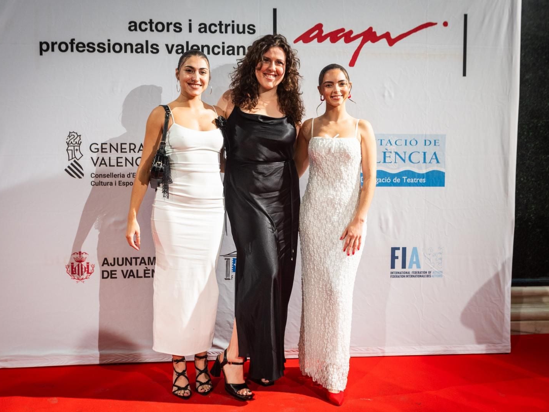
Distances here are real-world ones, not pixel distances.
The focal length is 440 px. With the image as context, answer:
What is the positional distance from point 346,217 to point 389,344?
1.32 m

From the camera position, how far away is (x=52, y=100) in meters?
3.04

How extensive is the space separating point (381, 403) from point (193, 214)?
154 cm

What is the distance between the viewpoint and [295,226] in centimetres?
269

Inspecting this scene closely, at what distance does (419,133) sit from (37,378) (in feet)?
10.3

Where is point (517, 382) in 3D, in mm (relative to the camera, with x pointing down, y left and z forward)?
(1132, -1561, 2886)

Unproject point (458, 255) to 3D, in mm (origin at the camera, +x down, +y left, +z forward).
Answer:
(372, -1387, 3375)

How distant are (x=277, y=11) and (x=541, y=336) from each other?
330cm

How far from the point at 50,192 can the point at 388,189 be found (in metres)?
2.40

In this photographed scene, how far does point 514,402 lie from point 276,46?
2486 mm

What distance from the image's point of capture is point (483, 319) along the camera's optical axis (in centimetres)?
341

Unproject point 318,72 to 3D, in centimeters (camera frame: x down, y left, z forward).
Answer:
(-96, -32, 318)

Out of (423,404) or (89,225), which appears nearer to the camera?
(423,404)

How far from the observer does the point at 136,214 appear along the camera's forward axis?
8.85 feet

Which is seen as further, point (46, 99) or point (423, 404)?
point (46, 99)

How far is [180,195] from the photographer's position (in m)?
2.53

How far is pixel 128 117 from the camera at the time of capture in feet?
10.1

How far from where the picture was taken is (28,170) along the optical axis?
3.05m

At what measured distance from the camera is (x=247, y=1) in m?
3.11

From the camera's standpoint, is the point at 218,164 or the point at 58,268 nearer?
the point at 218,164

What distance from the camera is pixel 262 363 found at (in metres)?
2.57
